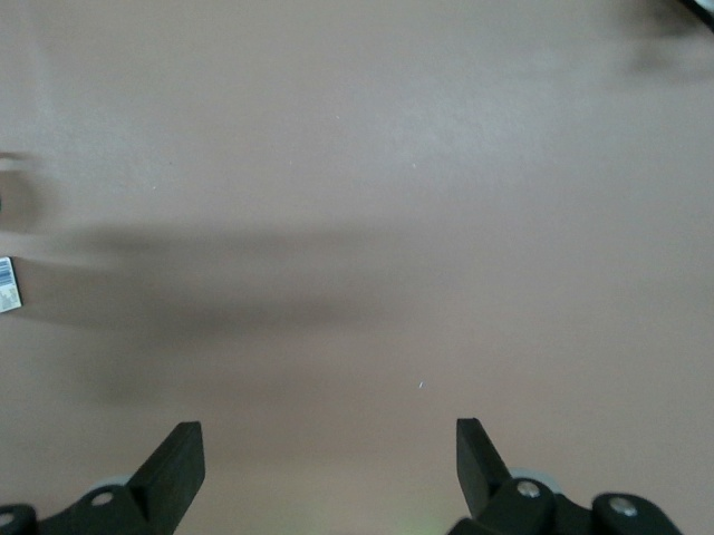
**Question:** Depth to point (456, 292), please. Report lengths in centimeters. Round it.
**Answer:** 56 cm

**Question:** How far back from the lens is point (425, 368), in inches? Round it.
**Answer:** 23 in

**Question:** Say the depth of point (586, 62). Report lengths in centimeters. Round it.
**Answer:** 49 cm

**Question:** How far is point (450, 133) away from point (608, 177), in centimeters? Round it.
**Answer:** 20 cm

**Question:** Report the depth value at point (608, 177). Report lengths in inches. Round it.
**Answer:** 20 in

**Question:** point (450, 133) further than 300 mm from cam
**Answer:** Yep

